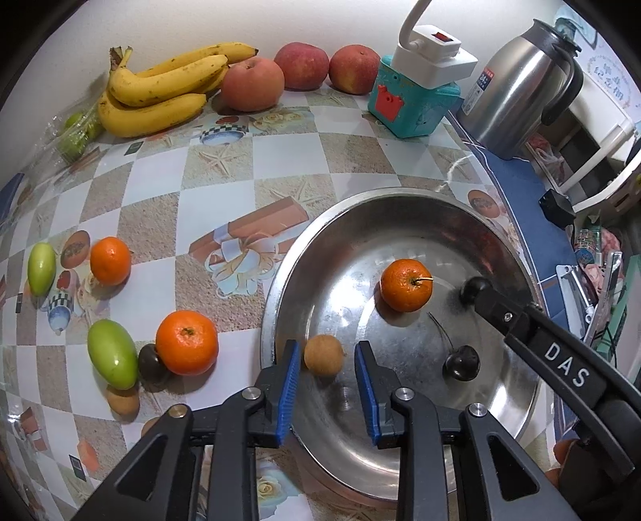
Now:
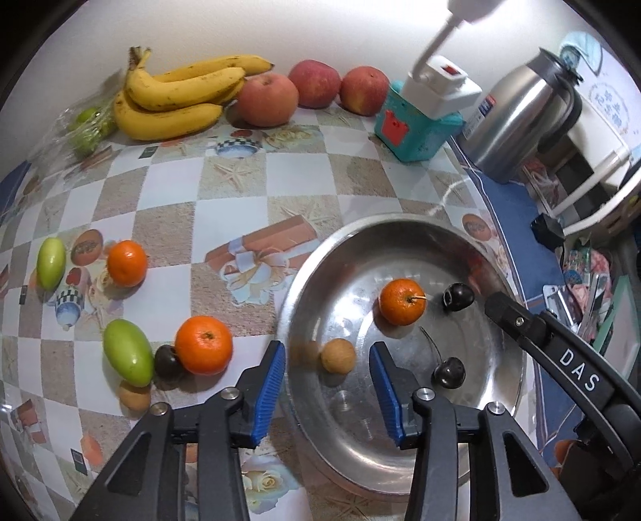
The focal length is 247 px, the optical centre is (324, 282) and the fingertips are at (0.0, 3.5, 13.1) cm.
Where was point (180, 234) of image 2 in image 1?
[164, 227]
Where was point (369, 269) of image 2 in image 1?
[368, 250]
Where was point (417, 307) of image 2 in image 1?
[423, 290]
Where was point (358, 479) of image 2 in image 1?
[360, 485]
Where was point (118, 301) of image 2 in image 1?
[105, 301]
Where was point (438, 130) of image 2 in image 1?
[435, 101]
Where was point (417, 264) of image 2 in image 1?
[422, 243]
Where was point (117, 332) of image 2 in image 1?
[100, 333]
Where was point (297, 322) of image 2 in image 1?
[285, 312]
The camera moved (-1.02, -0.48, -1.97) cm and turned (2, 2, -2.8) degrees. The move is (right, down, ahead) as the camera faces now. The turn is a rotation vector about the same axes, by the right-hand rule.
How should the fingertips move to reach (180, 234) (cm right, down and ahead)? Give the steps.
In image 1: (164, 227)
Lens distortion: too large to triangulate
Depth: about 18.3 cm
Right of the camera: about -12.4 cm
Down from the camera: about -4.1 cm
Offset = (right, down, depth) - fingertips = (-12.4, -4.1, 18.3) - (0.0, 3.5, 13.1) = (-12.4, -7.6, 5.2) cm
Would the fingertips close on that exact spot? no
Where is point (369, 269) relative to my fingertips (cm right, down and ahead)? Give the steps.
In image 1: (368, 250)
Lens distortion: small
Corrected for the turn = (368, 250) rotated by (-2, -2, 2.8) degrees = (360, 261)
Parallax in x = 360 - 369 = -9 px, too small to triangulate
Depth: about 20.5 cm
Right of the camera = (x - centre x) * depth / focal length = (369 - 324) * 20.5 / 247 = 3.7 cm
Down from the camera = (y - centre y) * depth / focal length = (269 - 282) * 20.5 / 247 = -1.1 cm
Offset = (right, down, depth) - fingertips = (3.7, -1.1, 20.5) - (0.0, 3.5, 13.1) = (3.7, -4.6, 7.4) cm
Would the fingertips close on that exact spot? no
